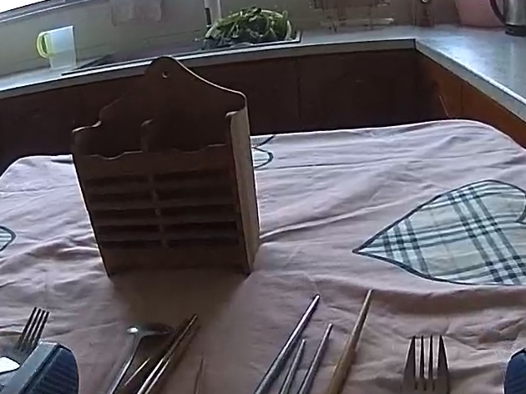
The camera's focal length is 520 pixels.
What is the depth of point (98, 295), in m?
0.421
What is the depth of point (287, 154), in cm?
71.2
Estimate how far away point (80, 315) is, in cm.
39.6
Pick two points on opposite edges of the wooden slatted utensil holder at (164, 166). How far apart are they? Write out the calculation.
Real size ≈ 18.6 cm
Edge pixels: (153, 62), (173, 267)
Size in pixels = √((173 - 153)² + (267 - 62)²) = 206 px
